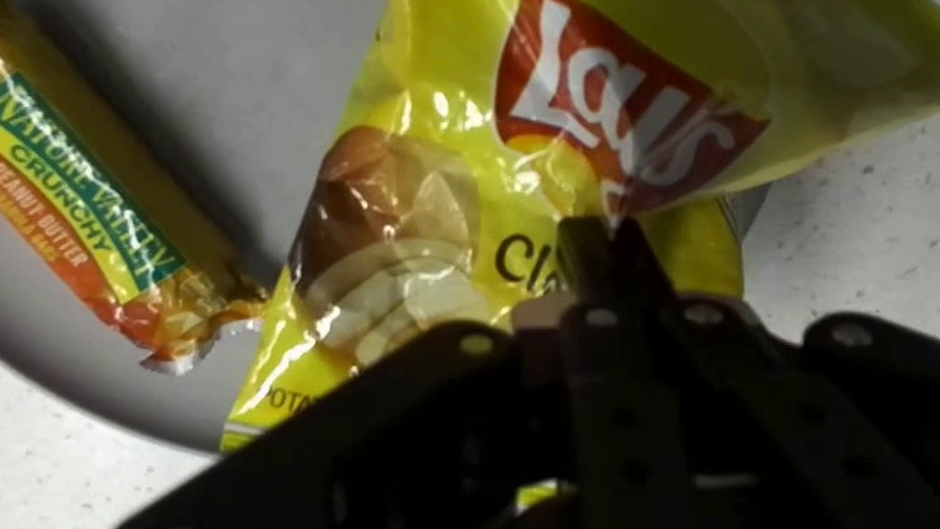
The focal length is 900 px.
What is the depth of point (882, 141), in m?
0.253
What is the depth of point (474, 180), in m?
0.169
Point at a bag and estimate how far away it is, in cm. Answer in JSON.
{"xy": [442, 31], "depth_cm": 16.1}
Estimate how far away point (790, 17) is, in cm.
14.5
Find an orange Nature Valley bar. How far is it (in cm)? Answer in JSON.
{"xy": [59, 178], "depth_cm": 23.6}
